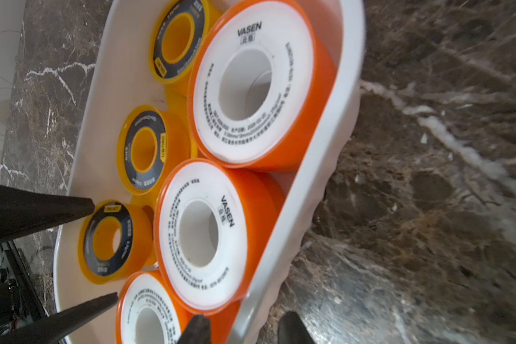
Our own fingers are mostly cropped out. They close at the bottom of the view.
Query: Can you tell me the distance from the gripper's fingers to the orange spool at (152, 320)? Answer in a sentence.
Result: That's about 8.6 cm.
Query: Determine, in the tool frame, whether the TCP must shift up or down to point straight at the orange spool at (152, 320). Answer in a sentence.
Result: For pointing at the orange spool at (152, 320), the required vertical shift in the gripper's frame is down.
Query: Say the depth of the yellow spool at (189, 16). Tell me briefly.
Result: 14.8 cm from the camera.
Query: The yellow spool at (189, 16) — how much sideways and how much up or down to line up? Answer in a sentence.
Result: Move the gripper 3.4 cm left and 10.6 cm up.
